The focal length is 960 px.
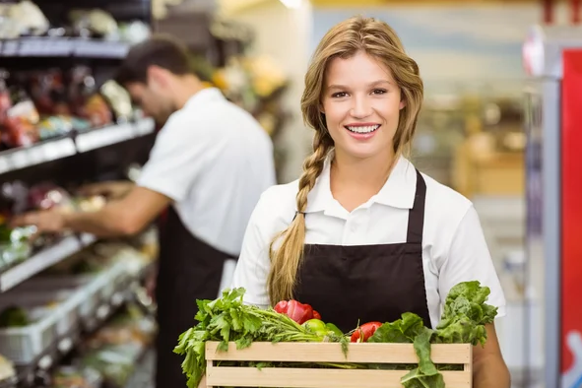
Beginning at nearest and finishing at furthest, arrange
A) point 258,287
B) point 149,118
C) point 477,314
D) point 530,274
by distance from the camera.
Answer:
point 477,314
point 258,287
point 530,274
point 149,118

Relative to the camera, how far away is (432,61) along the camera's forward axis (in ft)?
38.2

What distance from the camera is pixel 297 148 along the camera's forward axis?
12.4 m

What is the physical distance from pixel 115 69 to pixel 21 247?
199 cm

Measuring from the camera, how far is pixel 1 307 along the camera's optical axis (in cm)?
402

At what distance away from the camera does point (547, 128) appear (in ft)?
12.2

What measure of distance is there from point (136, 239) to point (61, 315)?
6.17 ft

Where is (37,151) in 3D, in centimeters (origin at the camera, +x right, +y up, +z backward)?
(-99, 17, -375)

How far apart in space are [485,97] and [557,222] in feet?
26.3

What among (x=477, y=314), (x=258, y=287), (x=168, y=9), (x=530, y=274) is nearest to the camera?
(x=477, y=314)

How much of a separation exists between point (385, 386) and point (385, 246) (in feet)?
1.45

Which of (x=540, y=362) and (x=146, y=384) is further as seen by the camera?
(x=146, y=384)

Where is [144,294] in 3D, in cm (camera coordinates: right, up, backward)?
(-88, -60, -573)

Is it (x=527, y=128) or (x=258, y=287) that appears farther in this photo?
(x=527, y=128)

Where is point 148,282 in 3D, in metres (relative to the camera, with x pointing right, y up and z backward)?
(-0.86, -0.53, -5.76)

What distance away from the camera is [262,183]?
13.1 feet

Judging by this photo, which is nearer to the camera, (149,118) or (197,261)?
(197,261)

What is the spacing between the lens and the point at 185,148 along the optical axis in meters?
3.85

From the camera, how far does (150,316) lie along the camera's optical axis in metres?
5.73

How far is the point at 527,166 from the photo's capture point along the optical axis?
454 cm

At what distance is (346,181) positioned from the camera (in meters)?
2.36

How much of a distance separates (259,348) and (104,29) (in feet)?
10.5

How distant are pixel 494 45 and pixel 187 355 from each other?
9953mm
